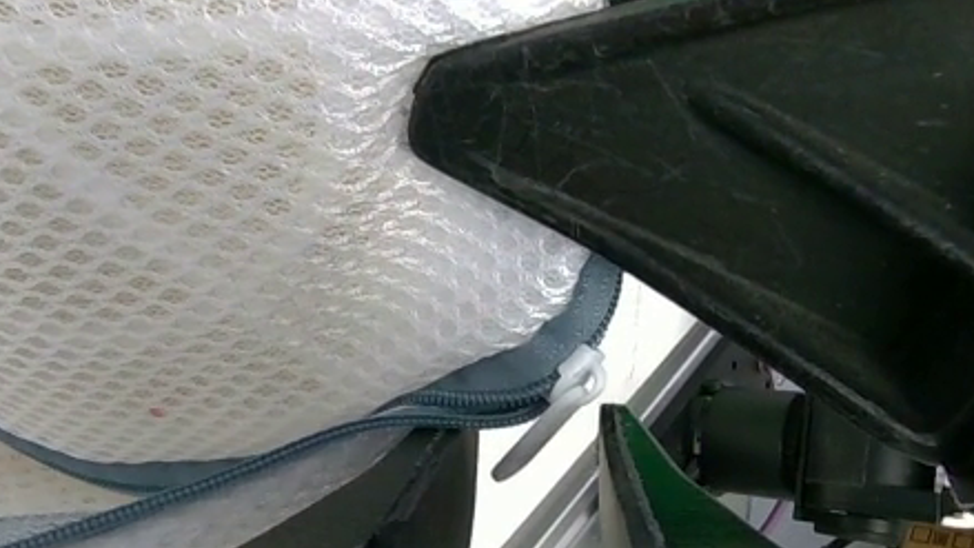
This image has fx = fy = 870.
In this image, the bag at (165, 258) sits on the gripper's left.
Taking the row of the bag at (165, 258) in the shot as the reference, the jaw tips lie below it.
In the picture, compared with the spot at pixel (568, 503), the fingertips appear higher.
